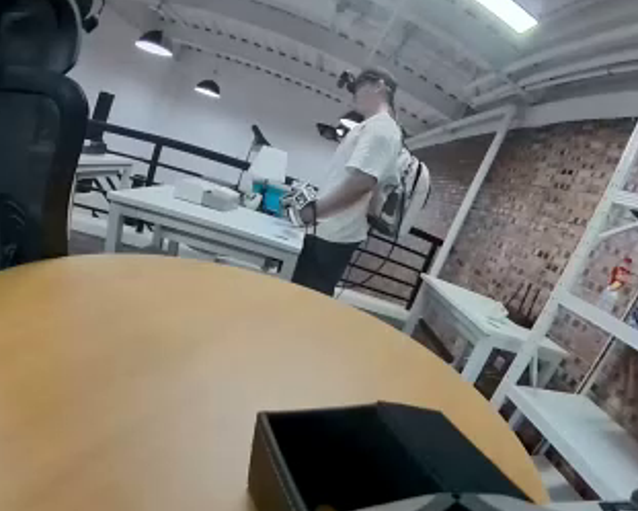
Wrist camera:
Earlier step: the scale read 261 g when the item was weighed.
Input: From the camera's point of view, which is nearer: pixel [550, 399] or pixel [230, 304]?
Output: pixel [230, 304]
Input: I want to know how far the box near [349, 462] is from the camera.
Output: 0.232 m
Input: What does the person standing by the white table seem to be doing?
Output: Handling something at the table
Input: For my depth test, please say which of pixel [585, 165] and the person near [362, 183] is the farther object.
Output: pixel [585, 165]
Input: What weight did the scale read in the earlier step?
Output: 261 g
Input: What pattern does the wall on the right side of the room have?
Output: Exposed brick pattern
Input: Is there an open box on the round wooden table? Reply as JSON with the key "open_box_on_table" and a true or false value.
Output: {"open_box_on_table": true}
